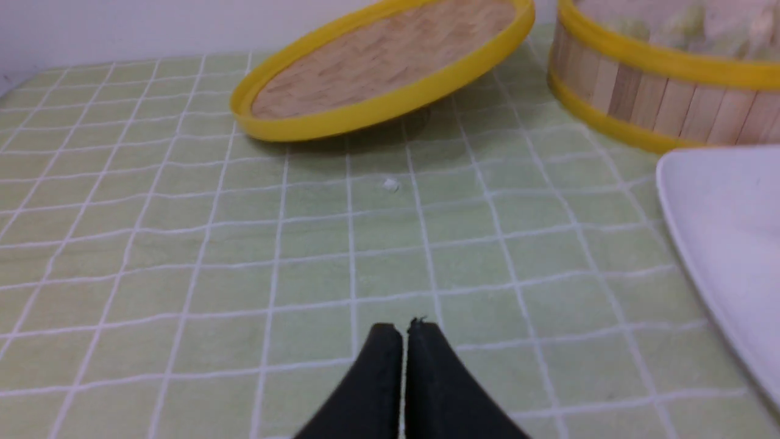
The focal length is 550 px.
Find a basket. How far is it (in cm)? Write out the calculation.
Position in the image: (665, 98)
Edge pixels: (645, 149), (675, 51)
Apparent size = sqrt((675 - 645)**2 + (149 - 51)**2) = 102 px
Physical size ~ 7.2 cm
Distance = focal length * physical size / apparent size = 550 * 7.2 / 102 = 38.8 cm
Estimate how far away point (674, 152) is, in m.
0.360
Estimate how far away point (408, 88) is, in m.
0.350
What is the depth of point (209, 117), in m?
0.467
